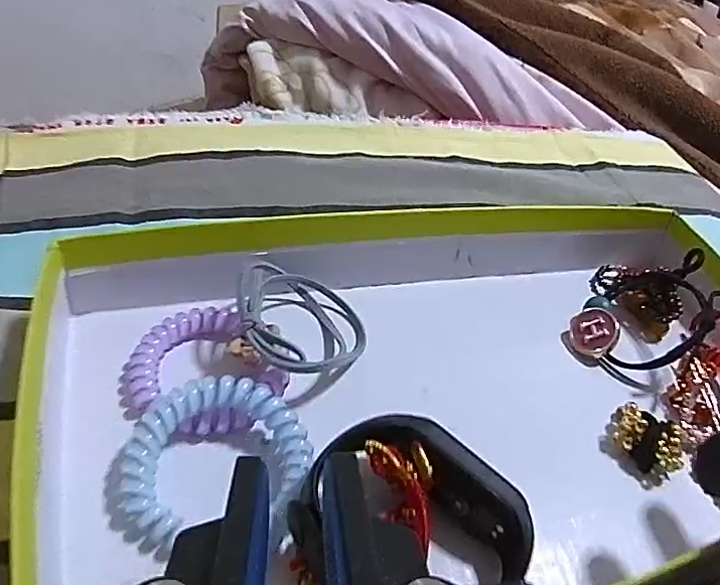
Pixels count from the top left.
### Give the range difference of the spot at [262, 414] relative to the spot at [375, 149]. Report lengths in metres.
roughly -0.163 m

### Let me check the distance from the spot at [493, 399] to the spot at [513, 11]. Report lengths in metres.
roughly 0.553 m

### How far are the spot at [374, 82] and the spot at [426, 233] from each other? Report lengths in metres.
roughly 0.374 m

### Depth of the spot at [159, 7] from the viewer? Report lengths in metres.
roughly 1.132 m

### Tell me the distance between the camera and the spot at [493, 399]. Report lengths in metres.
roughly 0.209 m

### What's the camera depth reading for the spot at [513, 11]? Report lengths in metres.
roughly 0.622 m

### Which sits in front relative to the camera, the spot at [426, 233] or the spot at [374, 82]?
the spot at [426, 233]

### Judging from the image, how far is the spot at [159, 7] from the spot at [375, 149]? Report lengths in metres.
roughly 1.032 m

